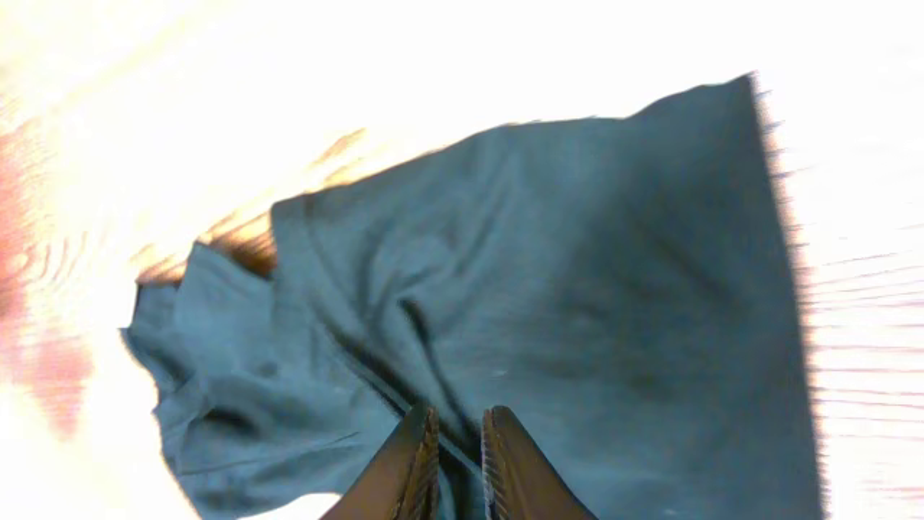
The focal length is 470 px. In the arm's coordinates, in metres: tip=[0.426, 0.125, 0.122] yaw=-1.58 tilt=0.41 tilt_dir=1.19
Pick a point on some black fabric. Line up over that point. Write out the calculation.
Black fabric: pixel (543, 275)
Where the gripper would land: (569, 261)
Gap right in the picture ≈ -0.011 m
Gap up in the picture ≈ -0.008 m
Picture right, in the arm's axes = (cos(yaw), sin(yaw)) = (cos(-1.58), sin(-1.58)) = (-0.009, -1.000)
Picture up, in the arm's axes = (-sin(yaw), cos(yaw)) = (1.000, -0.009)
Move = gap right * picture right + gap up * picture up = -0.011 * (-0.009, -1.000) + (-0.008) * (1.000, -0.009) = (-0.008, 0.011) m
Goal = tip + move = (0.426, 0.125) + (-0.008, 0.011) = (0.418, 0.136) m
Distance to move = sqrt((-0.008)^2 + 0.011^2) = 0.014 m
Lined up to begin with (within 0.02 m)? 0.014 < 0.02, so yes
